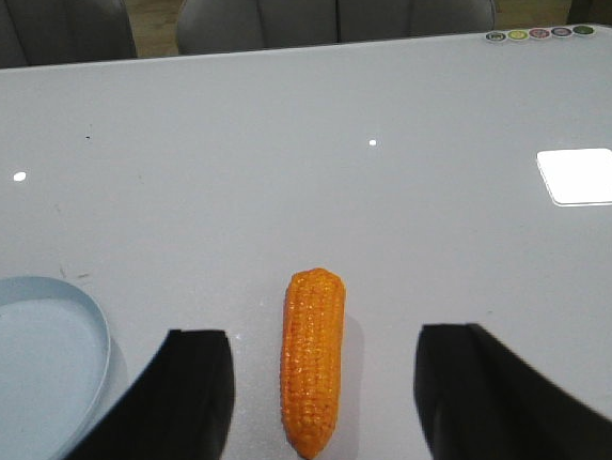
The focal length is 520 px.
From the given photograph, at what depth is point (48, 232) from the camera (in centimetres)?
52.2

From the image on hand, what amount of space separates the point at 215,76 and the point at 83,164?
0.697 ft

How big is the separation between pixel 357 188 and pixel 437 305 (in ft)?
0.51

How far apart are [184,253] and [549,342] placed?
314 mm

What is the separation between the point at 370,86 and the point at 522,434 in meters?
0.61

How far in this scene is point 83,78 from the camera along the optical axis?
0.73 meters

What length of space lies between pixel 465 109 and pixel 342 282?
0.31 m

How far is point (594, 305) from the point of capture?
41.0 cm

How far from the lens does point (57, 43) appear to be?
3.233 ft

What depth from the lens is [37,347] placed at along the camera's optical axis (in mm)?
428

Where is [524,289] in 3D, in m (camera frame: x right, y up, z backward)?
(0.177, -0.048, -0.425)

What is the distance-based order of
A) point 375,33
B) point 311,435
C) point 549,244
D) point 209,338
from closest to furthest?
point 209,338 < point 311,435 < point 549,244 < point 375,33

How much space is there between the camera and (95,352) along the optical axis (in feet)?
1.38

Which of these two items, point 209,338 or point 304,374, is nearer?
point 209,338

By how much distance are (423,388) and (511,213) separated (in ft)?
1.37

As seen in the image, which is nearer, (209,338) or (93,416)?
(209,338)

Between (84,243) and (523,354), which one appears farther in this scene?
(84,243)

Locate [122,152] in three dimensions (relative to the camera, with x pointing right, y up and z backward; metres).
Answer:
(-0.209, 0.088, -0.603)

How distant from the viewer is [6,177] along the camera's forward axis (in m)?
0.59

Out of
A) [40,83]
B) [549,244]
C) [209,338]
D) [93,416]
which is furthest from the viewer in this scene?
[40,83]

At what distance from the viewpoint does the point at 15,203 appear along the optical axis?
0.56 meters

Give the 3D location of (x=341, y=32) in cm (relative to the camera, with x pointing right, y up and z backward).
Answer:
(5.8, 32.6, -86.8)

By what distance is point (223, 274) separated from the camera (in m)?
0.47
